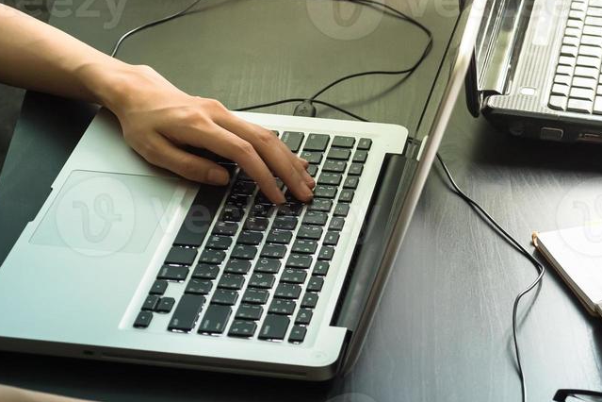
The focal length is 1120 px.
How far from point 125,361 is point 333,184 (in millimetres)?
246

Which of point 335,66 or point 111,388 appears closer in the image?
point 111,388

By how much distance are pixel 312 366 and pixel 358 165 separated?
0.25 metres

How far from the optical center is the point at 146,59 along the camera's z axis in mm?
1173

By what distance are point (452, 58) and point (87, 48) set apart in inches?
13.9

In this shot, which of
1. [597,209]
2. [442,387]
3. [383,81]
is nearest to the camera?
[442,387]

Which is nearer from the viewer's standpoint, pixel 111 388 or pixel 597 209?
pixel 111 388

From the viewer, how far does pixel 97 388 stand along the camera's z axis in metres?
0.80

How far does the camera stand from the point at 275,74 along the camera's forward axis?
45.3 inches

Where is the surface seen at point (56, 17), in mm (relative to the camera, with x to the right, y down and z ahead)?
(-262, -197, 1249)

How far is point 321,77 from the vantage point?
1.14 meters

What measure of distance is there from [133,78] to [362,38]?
28cm

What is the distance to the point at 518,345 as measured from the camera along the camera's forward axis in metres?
0.83

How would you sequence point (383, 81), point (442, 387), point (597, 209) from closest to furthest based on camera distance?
point (442, 387) → point (597, 209) → point (383, 81)

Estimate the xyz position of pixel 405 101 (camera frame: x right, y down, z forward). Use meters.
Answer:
(0.10, -0.10, 1.11)

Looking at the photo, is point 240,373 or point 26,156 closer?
point 240,373

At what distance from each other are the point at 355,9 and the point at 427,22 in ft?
0.27

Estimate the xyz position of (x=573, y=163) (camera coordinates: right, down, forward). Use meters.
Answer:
(0.25, -0.03, 1.02)

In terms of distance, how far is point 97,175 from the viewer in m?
0.99

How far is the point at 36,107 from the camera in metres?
1.11

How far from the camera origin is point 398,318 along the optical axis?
858 mm

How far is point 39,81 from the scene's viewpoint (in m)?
1.11

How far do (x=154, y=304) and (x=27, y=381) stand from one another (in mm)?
103
